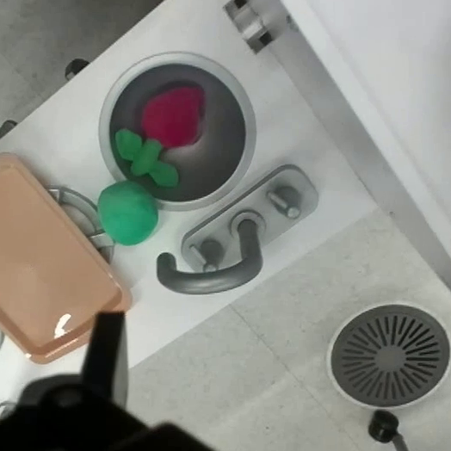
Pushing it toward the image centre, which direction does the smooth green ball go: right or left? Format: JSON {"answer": "right"}
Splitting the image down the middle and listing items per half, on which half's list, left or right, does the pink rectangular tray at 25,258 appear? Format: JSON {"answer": "left"}
